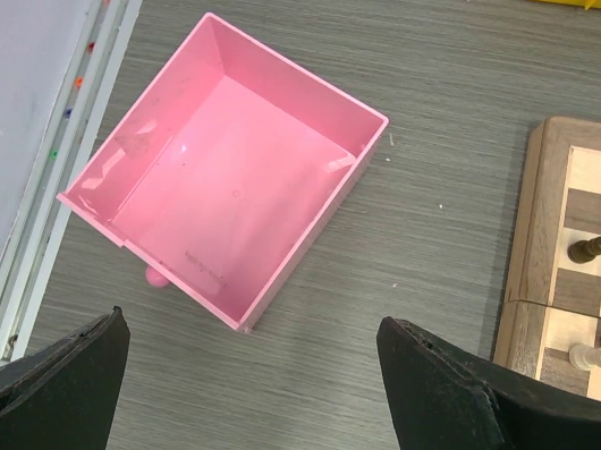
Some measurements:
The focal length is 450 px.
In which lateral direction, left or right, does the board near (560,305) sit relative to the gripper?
Right, I think.
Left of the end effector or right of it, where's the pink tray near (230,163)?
left
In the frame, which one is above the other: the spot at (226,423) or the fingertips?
In the frame, the fingertips are above the spot at (226,423).
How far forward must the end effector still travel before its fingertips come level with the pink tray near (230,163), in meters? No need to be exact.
That'd be 0.22 m.
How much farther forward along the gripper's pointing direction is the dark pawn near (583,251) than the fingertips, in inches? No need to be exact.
It's 5 in.
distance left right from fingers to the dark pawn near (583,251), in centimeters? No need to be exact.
That's 22 cm right.
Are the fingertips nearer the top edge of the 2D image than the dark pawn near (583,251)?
No.
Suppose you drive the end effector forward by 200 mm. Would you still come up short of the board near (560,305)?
no
